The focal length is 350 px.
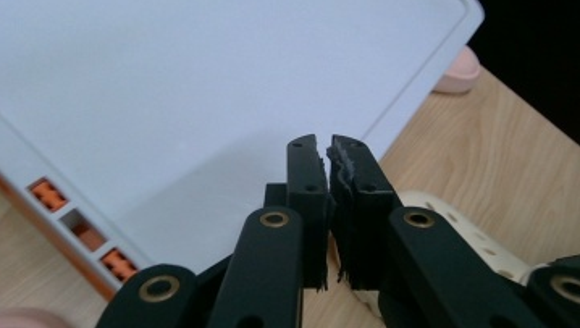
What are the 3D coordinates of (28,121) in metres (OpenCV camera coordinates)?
(-0.074, -0.012, 0.098)

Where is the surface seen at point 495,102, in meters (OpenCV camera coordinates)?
(0.276, -0.083, 0.470)

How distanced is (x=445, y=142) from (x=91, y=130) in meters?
0.380

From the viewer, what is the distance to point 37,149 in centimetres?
9.5

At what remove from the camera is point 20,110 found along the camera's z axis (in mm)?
99

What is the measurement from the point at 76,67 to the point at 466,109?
17.45 inches

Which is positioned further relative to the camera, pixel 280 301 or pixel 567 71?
pixel 567 71

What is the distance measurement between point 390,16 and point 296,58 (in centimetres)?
6.9

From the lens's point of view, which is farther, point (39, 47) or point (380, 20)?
point (380, 20)

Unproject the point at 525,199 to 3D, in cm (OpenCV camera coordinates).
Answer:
(26.7, 4.0, 39.5)

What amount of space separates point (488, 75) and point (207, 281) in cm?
54.6

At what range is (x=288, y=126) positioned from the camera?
0.126 m

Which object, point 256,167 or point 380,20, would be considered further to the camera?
point 380,20

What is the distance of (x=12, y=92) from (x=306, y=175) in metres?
0.090

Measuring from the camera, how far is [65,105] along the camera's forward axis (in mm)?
104

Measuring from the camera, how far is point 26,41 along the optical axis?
4.34 inches

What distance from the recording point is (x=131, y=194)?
98 millimetres

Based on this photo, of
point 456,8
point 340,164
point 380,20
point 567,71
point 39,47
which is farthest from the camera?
point 567,71

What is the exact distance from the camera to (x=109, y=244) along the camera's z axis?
87 mm

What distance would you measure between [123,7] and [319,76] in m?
0.078

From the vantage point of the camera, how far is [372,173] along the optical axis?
0.083 metres

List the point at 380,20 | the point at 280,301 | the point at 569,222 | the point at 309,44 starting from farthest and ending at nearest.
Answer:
the point at 569,222, the point at 380,20, the point at 309,44, the point at 280,301

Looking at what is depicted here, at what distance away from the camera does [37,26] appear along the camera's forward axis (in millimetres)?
114
